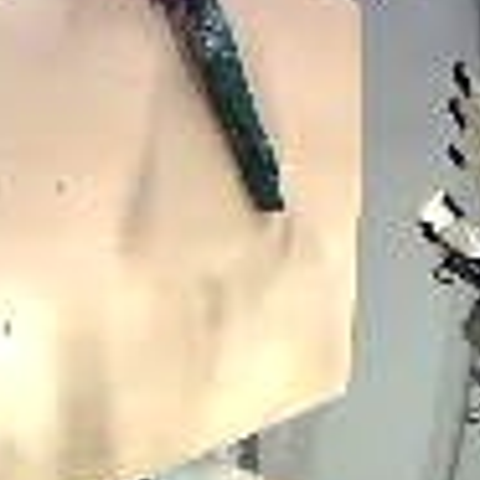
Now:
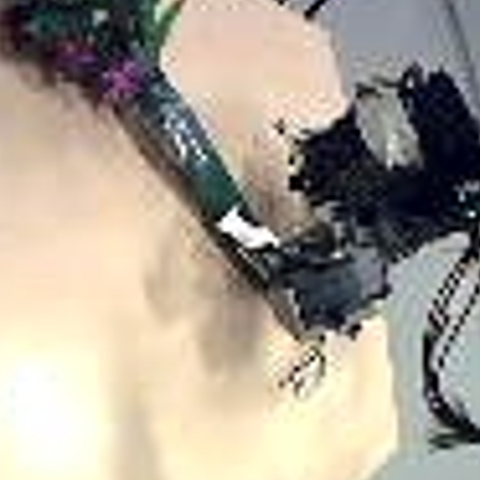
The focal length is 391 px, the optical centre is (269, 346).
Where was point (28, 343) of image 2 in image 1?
[47, 155]
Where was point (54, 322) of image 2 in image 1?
[72, 147]
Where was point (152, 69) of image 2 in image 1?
out of view
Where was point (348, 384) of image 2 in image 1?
[312, 311]
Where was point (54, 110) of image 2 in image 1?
out of view
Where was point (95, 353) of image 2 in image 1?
[98, 184]
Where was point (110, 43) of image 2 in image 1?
out of view
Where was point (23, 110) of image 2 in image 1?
out of view
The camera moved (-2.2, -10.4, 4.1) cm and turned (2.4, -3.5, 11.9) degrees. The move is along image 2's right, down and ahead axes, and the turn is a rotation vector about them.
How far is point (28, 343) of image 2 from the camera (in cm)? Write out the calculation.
Match in image 1: (47, 155)
Lens distortion: too large to triangulate
Depth ≈ 25.1 cm
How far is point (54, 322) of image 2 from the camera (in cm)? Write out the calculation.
Match in image 1: (72, 147)
Lens distortion: too large to triangulate
Depth ≈ 26.6 cm
